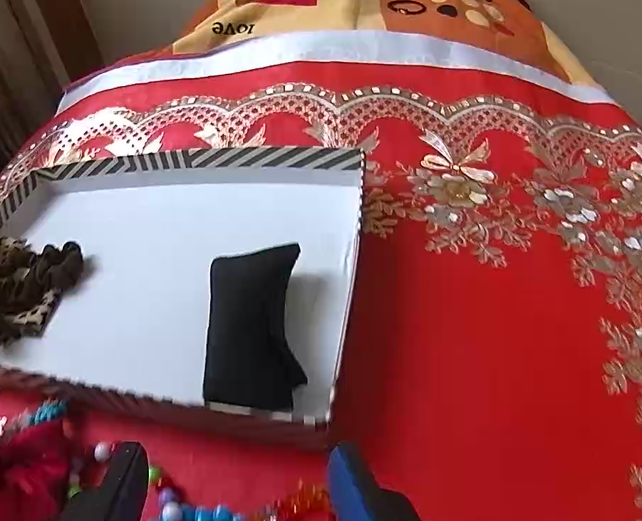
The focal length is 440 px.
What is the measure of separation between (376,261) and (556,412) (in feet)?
0.499

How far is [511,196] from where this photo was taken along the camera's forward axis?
0.351 metres

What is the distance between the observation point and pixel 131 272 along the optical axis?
0.301 metres

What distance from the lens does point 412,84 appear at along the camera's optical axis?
0.429m

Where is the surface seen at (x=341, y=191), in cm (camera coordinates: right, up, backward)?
(1.8, 5.6, -35.2)

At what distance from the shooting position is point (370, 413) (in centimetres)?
21.8

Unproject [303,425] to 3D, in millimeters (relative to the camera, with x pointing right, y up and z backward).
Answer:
(-6, -71, -180)

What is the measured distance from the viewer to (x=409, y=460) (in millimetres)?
199

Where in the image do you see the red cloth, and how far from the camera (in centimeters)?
(513, 350), 24.3 centimeters

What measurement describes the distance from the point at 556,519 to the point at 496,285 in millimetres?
153

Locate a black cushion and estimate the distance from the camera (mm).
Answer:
(253, 329), 222 mm

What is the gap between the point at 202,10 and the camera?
601mm

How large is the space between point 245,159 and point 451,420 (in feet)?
0.833

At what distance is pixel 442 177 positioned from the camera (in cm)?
37.1

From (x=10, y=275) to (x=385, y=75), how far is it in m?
0.402

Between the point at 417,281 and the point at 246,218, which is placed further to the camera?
the point at 246,218

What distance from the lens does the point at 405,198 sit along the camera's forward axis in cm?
35.0

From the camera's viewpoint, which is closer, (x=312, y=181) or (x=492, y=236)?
(x=492, y=236)

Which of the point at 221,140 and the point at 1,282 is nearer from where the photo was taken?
the point at 1,282
